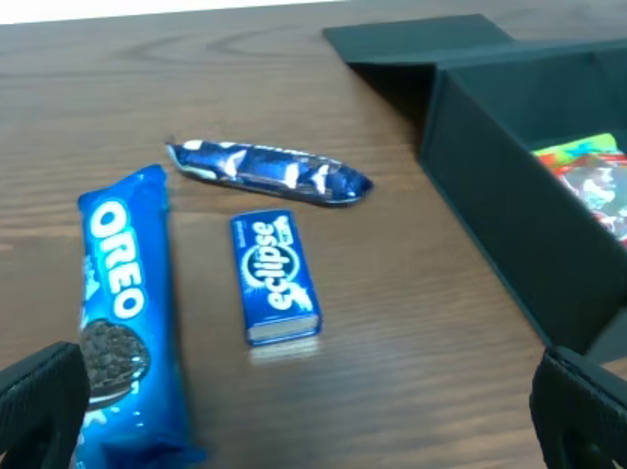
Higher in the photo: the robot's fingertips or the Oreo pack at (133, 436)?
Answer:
the robot's fingertips
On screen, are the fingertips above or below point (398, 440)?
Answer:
above
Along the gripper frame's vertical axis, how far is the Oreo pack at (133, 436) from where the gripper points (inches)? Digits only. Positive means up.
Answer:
-3.6
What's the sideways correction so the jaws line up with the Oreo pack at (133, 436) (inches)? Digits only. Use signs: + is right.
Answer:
-2.6
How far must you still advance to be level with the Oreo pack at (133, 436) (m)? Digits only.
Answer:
0.055
